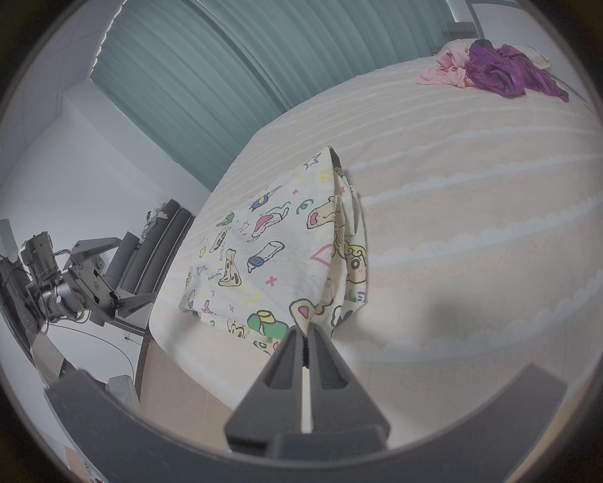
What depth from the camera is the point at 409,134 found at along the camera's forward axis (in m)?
0.199

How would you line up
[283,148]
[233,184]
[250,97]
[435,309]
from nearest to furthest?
[435,309] < [283,148] < [233,184] < [250,97]

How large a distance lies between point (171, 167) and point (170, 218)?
68.4 centimetres

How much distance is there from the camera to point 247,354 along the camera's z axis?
150 mm

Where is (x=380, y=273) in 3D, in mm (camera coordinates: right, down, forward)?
(67, 27, 129)

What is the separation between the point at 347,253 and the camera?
0.475 feet

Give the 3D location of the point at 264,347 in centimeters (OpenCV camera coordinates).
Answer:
(-3.2, 9.1, 12.6)

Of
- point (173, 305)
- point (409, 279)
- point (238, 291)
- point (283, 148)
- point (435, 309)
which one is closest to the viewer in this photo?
point (435, 309)

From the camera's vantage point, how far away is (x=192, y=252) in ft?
1.414

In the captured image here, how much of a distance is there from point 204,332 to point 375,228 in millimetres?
270

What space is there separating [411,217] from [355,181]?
3.84 inches

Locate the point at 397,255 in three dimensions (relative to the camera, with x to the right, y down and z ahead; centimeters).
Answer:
(8.3, 1.2, 12.8)

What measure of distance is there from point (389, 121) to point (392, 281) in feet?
1.019

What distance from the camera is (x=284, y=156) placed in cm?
41.2

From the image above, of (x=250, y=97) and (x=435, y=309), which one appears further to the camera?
(x=250, y=97)

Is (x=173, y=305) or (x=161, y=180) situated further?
(x=161, y=180)

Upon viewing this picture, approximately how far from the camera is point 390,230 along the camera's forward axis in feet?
0.474

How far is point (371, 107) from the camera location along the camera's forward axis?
31.9 centimetres

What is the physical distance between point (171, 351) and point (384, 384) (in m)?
0.369

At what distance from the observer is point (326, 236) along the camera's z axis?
4.70 inches

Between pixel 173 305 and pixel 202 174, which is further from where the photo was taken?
pixel 202 174

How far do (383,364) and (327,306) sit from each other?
6.0cm

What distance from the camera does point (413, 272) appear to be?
11.3cm
